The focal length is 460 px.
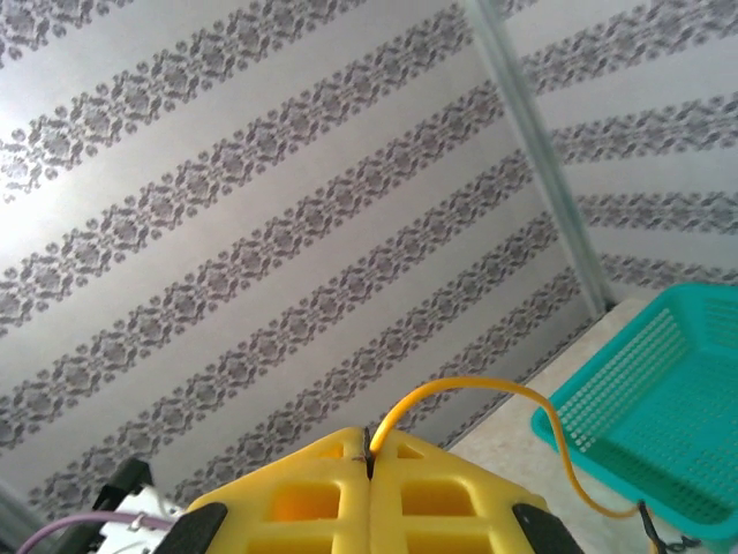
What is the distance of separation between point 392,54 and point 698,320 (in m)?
0.633

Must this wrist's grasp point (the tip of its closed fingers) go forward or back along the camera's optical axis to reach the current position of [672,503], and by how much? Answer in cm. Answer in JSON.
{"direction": "forward", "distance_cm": 45.2}

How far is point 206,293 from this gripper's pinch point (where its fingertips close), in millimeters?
646

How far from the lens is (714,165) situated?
1.969 ft

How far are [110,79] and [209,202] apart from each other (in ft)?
0.658

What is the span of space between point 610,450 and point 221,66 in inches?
30.75

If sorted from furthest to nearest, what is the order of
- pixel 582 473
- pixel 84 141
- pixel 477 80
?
pixel 477 80 > pixel 582 473 > pixel 84 141

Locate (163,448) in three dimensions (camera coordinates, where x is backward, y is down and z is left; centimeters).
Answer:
(-70.8, 26.2, 32.4)

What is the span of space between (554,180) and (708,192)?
0.262 meters

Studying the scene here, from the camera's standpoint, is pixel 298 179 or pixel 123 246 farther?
pixel 298 179

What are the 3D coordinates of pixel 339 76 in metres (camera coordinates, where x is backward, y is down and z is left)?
(-0.700, -0.318, 0.046)

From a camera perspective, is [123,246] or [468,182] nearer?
[123,246]

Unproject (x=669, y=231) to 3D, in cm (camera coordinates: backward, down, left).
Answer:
(-72.4, -8.1, -48.3)

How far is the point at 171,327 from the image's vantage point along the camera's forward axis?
68.1 centimetres

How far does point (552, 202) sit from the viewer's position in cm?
86.9

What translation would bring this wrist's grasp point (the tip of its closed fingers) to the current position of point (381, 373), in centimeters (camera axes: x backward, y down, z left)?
(-72.4, 12.9, -2.1)

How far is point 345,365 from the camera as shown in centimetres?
79.1

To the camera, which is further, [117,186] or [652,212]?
[652,212]

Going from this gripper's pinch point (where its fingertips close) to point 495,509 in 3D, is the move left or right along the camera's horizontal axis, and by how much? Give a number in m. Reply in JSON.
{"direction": "right", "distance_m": 0.017}

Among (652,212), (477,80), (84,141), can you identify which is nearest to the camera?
(84,141)

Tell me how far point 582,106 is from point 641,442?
514 millimetres

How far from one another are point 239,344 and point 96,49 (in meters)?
0.451

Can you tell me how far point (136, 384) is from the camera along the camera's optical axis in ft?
2.225

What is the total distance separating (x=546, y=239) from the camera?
2.932 feet

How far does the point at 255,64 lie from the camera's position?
655mm

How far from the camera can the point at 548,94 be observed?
0.761m

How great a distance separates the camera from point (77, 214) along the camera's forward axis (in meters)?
0.612
